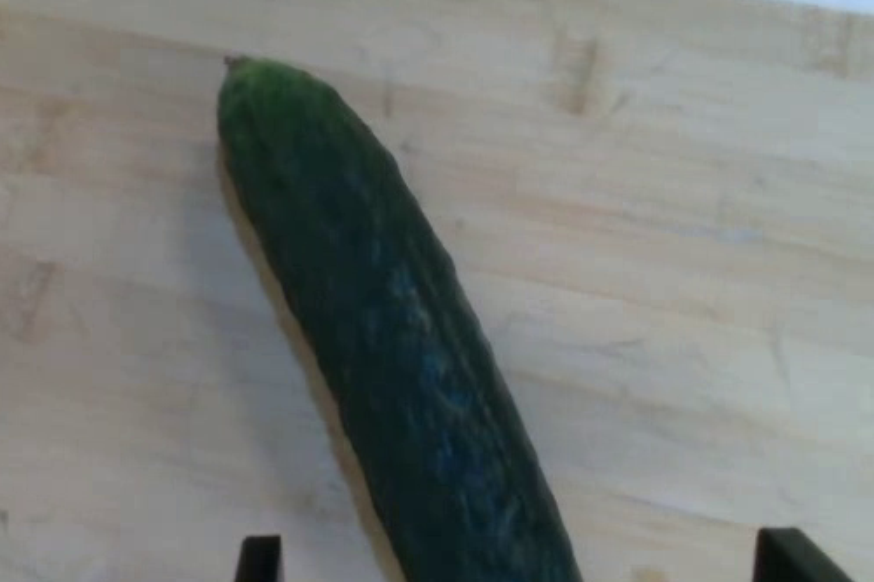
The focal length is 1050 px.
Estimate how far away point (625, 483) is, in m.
0.260
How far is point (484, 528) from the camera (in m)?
0.223
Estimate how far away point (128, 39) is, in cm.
31.6
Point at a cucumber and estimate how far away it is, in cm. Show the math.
Position in the image: (461, 495)
Opposite edges: (346, 433), (496, 367)
Size in the image = √((496 − 346)² + (433 − 367)²) = 164 px
Real size ≈ 3.8 cm
Distance = focal length × real size / size in the image = 1050 × 3.8 / 164 = 24.3 cm
